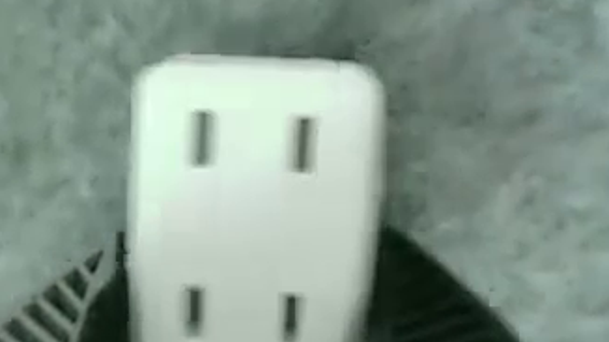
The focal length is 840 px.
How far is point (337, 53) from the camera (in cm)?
12.1
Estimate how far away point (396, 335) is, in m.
0.100
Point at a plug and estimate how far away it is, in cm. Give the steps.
Pixel: (254, 169)
Edge pixels: (130, 265), (373, 274)
Size in pixels = sqrt((373 - 130)**2 + (274 - 265)**2) = 243 px
Actual size ~ 2.9 cm
Distance from the camera = focal length * actual size / size in pixels = 840 * 2.9 / 243 = 10.0 cm
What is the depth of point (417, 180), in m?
0.124
